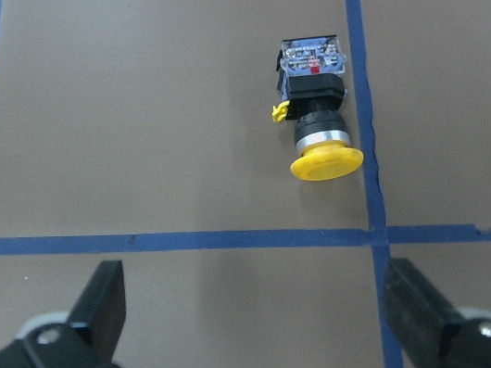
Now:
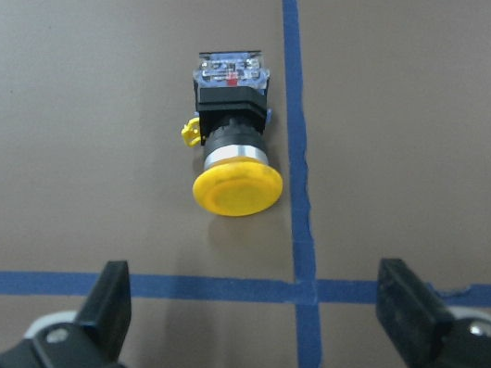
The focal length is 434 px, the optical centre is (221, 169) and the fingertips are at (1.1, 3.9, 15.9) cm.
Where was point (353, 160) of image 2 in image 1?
[412, 125]
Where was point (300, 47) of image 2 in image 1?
[361, 14]
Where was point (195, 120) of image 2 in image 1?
[285, 103]
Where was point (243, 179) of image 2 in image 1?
[336, 160]
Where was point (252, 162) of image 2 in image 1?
[339, 145]
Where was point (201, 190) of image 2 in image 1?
[299, 168]
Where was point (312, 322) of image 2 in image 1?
[385, 259]
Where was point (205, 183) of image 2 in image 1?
[304, 164]
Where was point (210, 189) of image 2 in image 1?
[308, 168]
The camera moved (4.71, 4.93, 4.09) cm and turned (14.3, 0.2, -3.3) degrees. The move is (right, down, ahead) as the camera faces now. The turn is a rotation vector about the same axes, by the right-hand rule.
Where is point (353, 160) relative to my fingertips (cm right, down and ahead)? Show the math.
Same point in image 1: (412, 125)
Lens distortion: small
Without the rotation = (412, 125) rotated by (-14.3, -0.2, 3.3) degrees = (411, 245)
Disparity in y = 245 - 160 = 85 px
Pixels from centre = 245 - 169 = 76 px
Depth = (focal length * move down - pixels from centre * move ahead) / disparity = (434 * 4.93 - 76 * 4.09) / 85 = (2139.62 - 310.84) / 85 = 1828.78 / 85 = 21.5 cm
Right of the camera = (x - centre x) * depth / focal length = (353 - 221) * 21.5 / 434 = 6.5 cm
Down from the camera = (y - centre y) * depth / focal length = (160 - 169) * 21.5 / 434 = -0.4 cm
Offset = (right, down, depth) - fingertips = (6.5, -0.4, 21.5) - (1.1, 3.9, 15.9) = (5.4, -4.3, 5.6) cm
Between the fingers? no
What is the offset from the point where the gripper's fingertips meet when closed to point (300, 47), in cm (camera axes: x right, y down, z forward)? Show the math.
Same point in image 1: (361, 14)
Lens distortion: small
Without the rotation = (361, 14) rotated by (-14.3, -0.2, 3.3) degrees = (357, 136)
Disparity in y = 136 - 47 = 89 px
Pixels from centre = 136 - 169 = -33 px
Depth = (focal length * move down - pixels from centre * move ahead) / disparity = (434 * 4.93 - (-33) * 4.09) / 89 = (2139.62 - (-134.97)) / 89 = 2274.59 / 89 = 25.6 cm
Right of the camera = (x - centre x) * depth / focal length = (300 - 221) * 25.6 / 434 = 4.7 cm
Down from the camera = (y - centre y) * depth / focal length = (47 - 169) * 25.6 / 434 = -7.2 cm
Offset = (right, down, depth) - fingertips = (4.7, -7.2, 25.6) - (1.1, 3.9, 15.9) = (3.6, -11.1, 9.7) cm
Between the fingers? no
